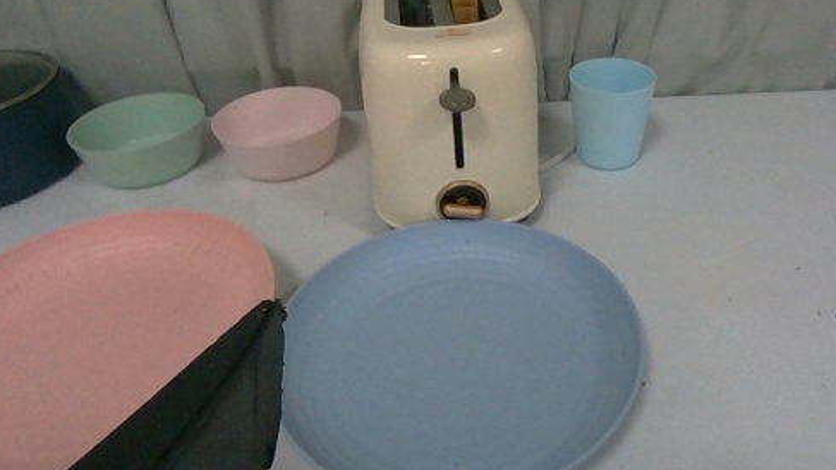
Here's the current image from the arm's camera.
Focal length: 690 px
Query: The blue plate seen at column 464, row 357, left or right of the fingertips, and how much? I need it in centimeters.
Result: Just about 1.9 centimeters to the left.
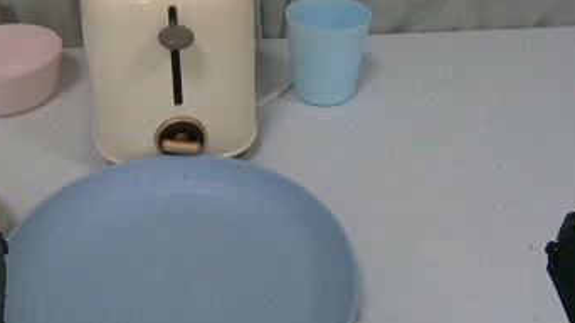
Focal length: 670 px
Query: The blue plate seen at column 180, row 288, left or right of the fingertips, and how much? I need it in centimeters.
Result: Just about 2.0 centimeters to the left.
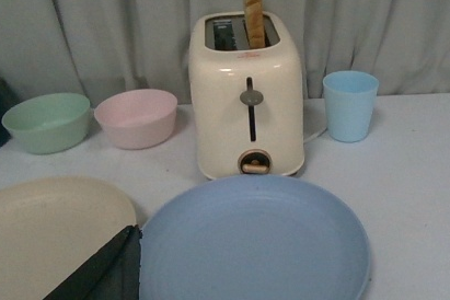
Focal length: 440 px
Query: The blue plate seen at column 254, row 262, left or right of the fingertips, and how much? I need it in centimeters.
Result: Just about 2.0 centimeters to the left.
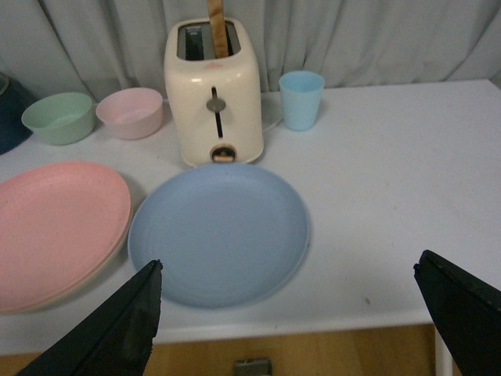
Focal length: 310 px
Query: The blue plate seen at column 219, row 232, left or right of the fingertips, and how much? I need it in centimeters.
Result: Just about 5.0 centimeters to the left.
